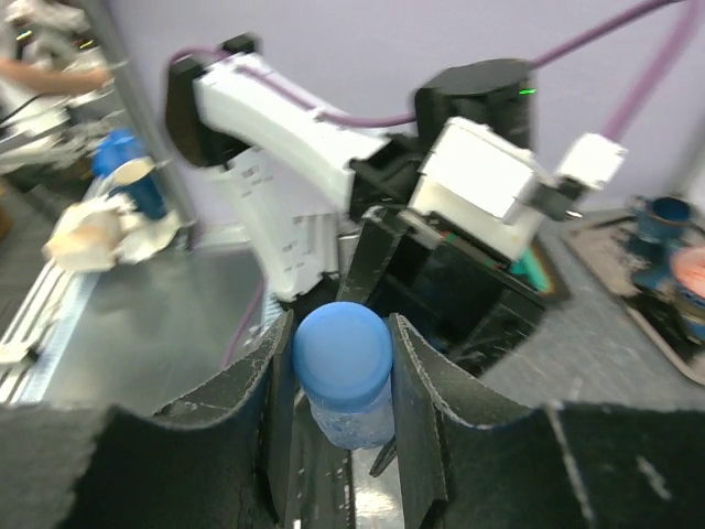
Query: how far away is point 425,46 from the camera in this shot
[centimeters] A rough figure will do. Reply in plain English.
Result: Point 425,46 sits 67 centimeters from the camera.
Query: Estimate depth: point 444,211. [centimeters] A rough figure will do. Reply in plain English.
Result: Measured from the camera, point 444,211 is 22 centimeters away.
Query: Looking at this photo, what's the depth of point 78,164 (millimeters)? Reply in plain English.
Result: The depth of point 78,164 is 1227 millimeters.
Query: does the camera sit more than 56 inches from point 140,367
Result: no
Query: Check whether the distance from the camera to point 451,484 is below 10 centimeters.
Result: yes
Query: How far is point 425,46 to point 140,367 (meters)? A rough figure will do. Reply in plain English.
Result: Measured point to point, point 425,46 and point 140,367 are 0.68 meters apart.
